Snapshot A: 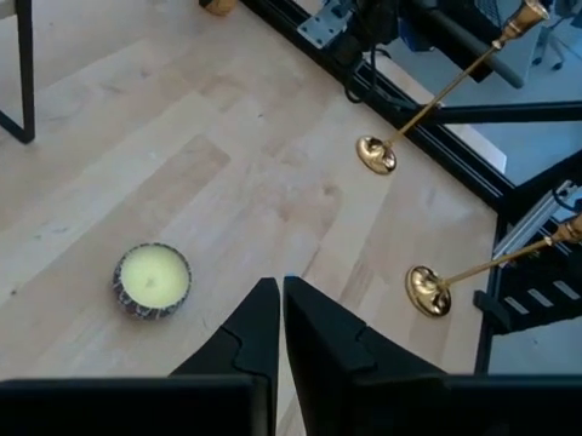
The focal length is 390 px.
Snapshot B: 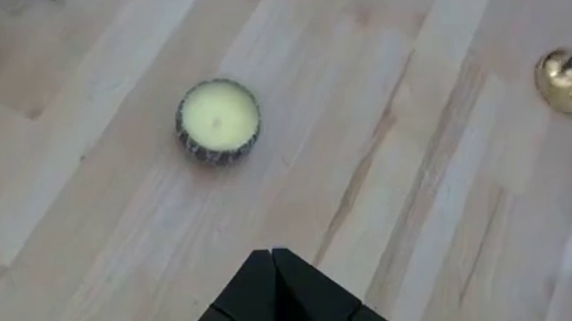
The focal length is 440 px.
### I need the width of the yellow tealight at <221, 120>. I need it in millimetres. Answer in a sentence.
The width of the yellow tealight at <221, 120> is 62 millimetres.

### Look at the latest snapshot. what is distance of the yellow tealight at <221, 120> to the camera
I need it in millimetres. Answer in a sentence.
Measured from the camera, the yellow tealight at <221, 120> is 325 millimetres away.

